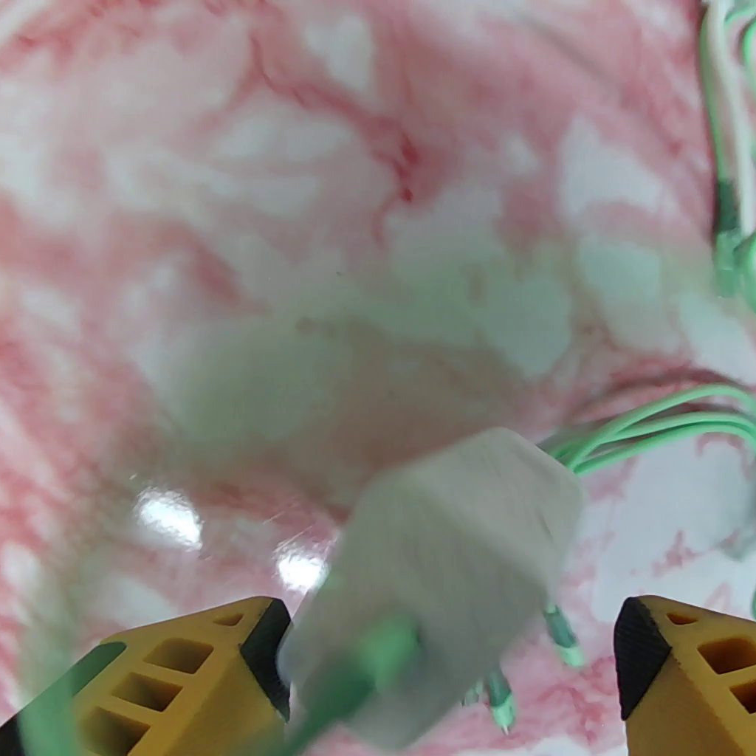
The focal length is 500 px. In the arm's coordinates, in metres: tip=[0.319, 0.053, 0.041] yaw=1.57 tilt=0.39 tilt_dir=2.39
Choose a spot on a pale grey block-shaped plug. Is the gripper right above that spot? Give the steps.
Pale grey block-shaped plug: at (452, 548)
Where the gripper would land: (425, 609)
Error right in the image ≈ 0.001 m
Error up in the image ≈ 0.023 m
Image right, in the arm's axes = (cos(yaw), sin(yaw)) = (cos(1.57), sin(1.57)) = (0.001, 1.000)
Image up, in the arm's axes = (-sin(yaw), cos(yaw)) = (-1.000, 0.001)
Move = error right × image right + error up × image up = 0.001 × (0.001, 1.000) + 0.023 × (-1.000, 0.001) = (-0.023, 0.001) m
Goal = tip + move = (0.319, 0.053) + (-0.023, 0.001) = (0.296, 0.054) m
Length of the move = √((-0.023)² + 0.001²) = 0.023 m
Lined up (within 0.02 m)? 0.023 ≥ 0.02, so no
